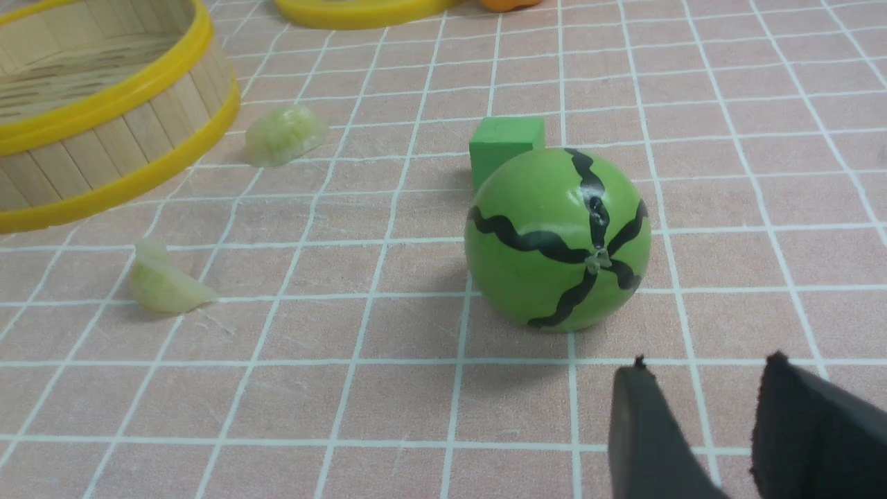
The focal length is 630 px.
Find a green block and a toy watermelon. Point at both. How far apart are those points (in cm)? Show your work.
Green block: pixel (506, 143), depth ≈ 32.5 cm
Toy watermelon: pixel (557, 240), depth ≈ 22.8 cm
Difference across the image ≈ 5.4 cm
Depth difference = 32.5 − 22.8 = 9.7 cm
Distance = √(difference across the image² + depth difference²) = √(5.4² + 9.7²) = 11.1 cm
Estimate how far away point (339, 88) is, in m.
0.475
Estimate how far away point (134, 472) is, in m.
0.259
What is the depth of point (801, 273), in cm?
28.2
